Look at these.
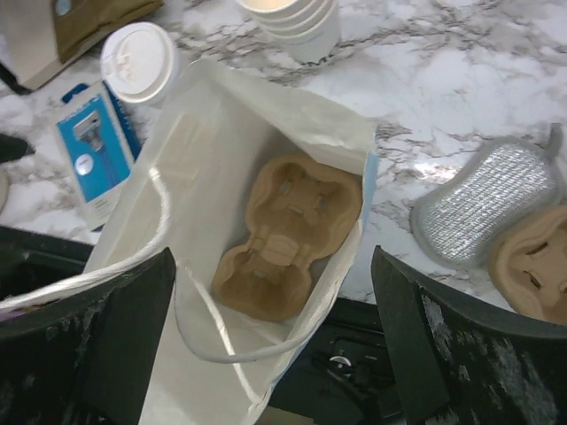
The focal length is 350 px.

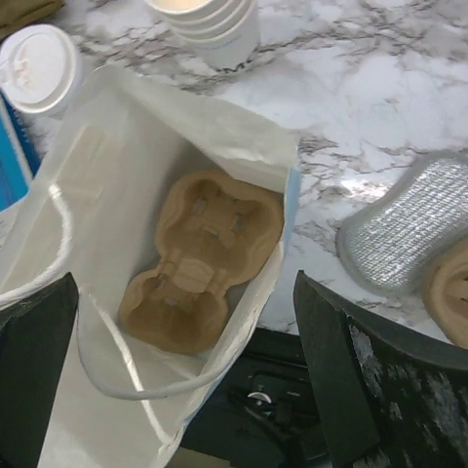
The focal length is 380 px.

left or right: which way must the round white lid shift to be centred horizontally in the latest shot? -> right
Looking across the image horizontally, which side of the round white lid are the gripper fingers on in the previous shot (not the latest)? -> right
